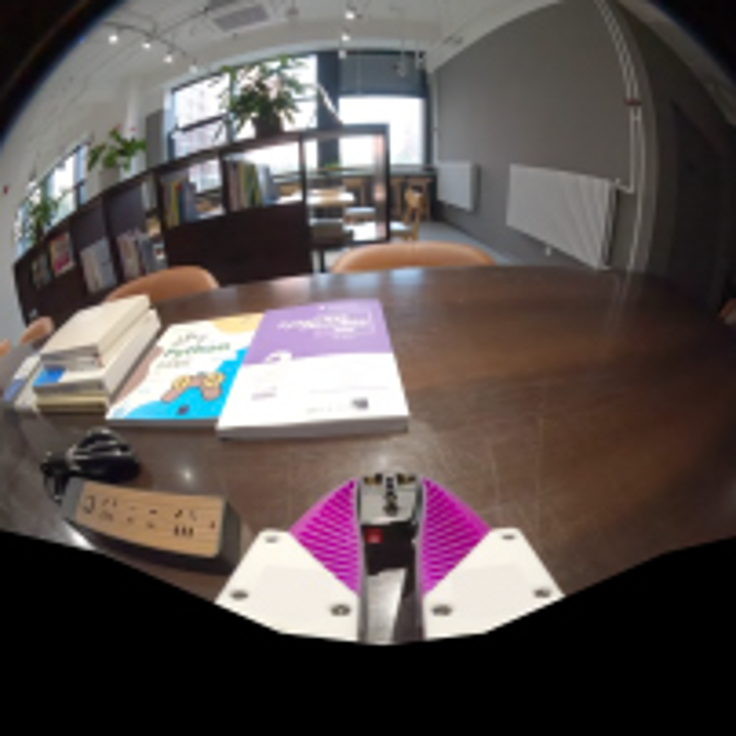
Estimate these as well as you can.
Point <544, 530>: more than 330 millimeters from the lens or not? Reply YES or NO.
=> NO
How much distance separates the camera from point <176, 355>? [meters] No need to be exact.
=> 0.42 meters
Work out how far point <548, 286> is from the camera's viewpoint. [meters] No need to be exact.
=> 0.61 meters
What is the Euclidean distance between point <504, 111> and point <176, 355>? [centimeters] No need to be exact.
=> 408 centimeters
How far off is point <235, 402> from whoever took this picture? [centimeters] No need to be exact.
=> 32 centimeters
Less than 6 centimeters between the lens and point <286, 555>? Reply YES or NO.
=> NO
